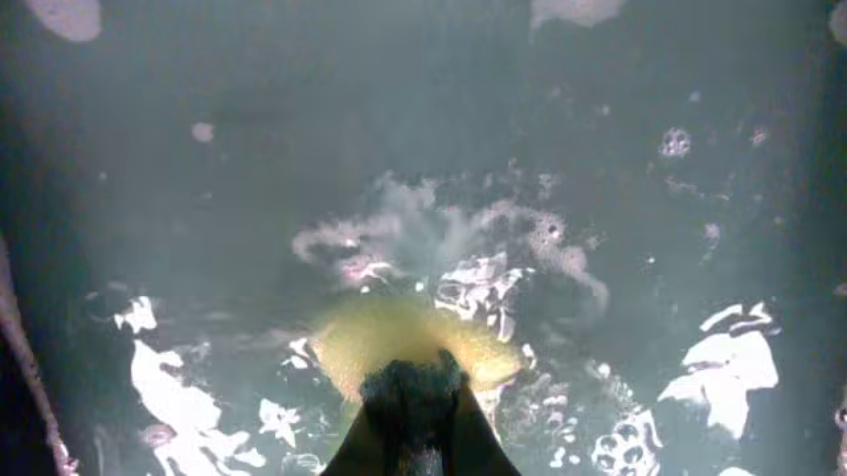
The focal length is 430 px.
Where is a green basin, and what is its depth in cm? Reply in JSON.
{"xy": [199, 79], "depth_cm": 8.0}
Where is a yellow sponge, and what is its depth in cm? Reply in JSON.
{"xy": [396, 336], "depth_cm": 9.1}
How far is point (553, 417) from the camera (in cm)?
9.6
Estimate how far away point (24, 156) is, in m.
0.08
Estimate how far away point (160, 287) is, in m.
0.09
